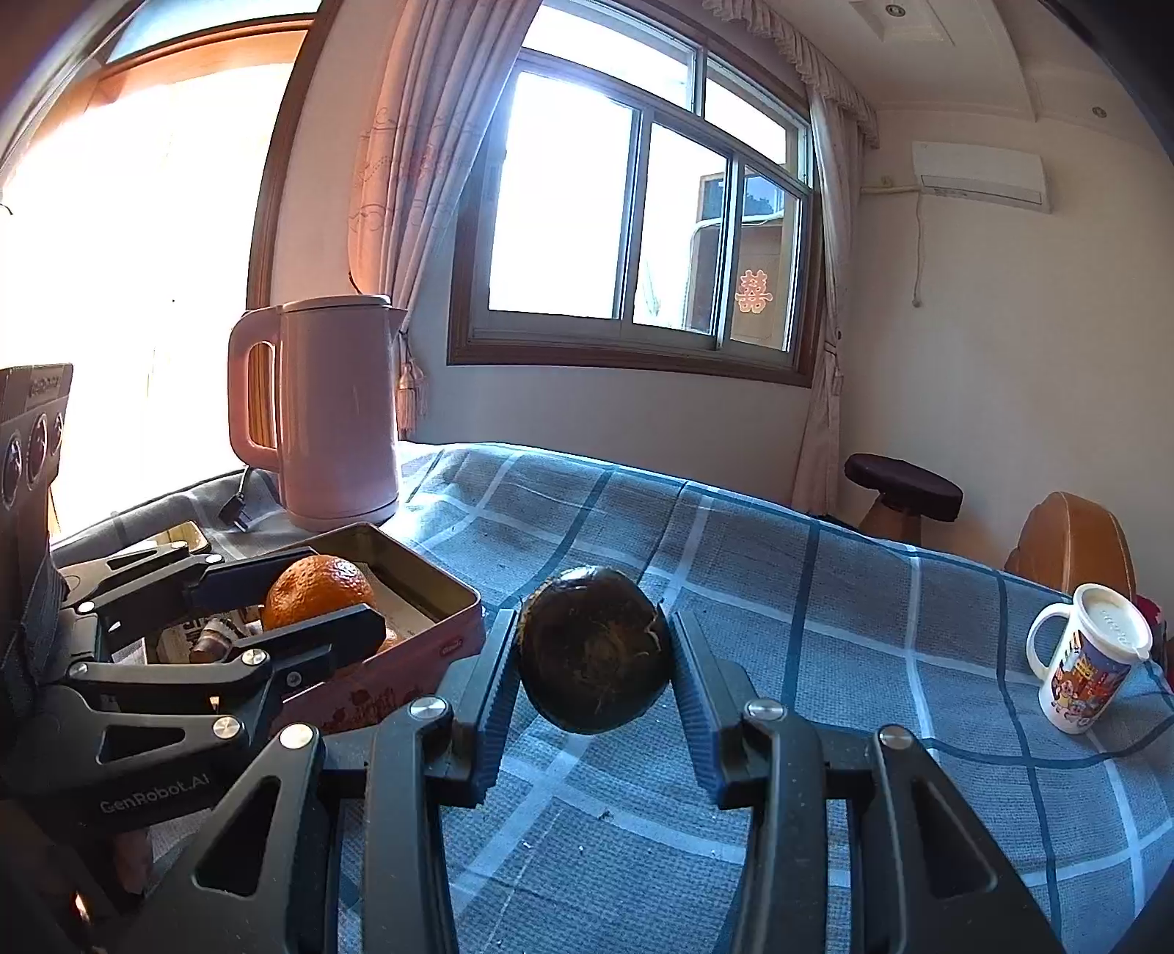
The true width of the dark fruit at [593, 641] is 3.9 cm.
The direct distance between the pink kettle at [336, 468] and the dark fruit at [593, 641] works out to 38.6 cm.
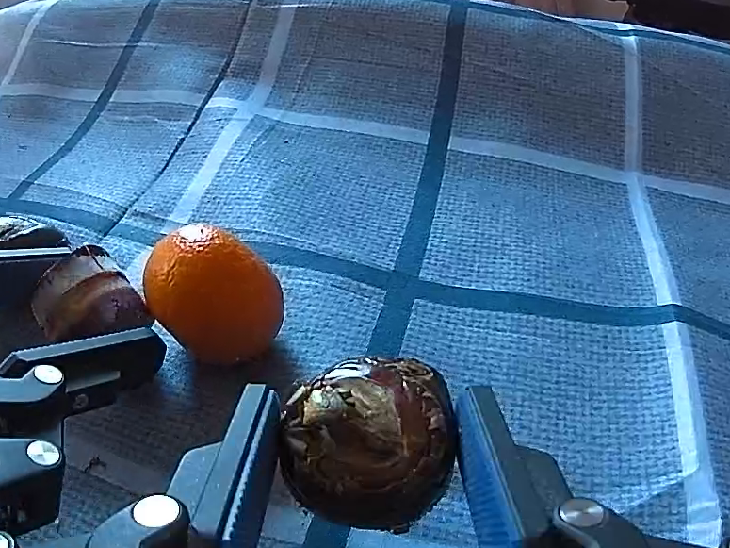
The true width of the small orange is 4.8 cm.
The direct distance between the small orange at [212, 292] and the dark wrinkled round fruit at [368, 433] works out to 7.6 cm.
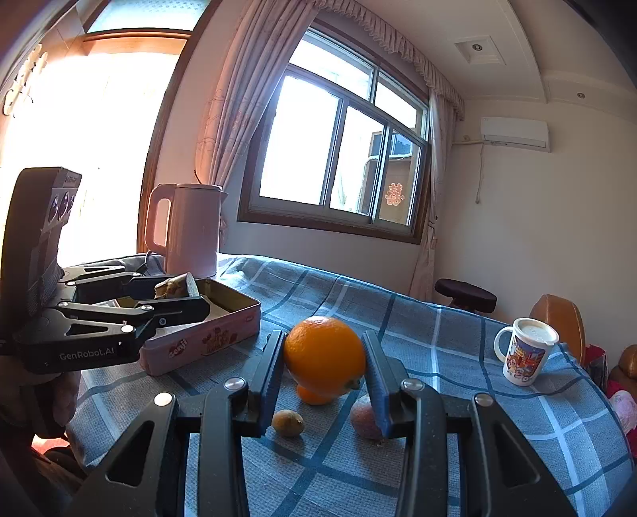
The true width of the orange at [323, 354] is 3.3 cm.
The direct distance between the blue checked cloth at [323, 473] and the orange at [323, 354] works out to 14.6 cm.
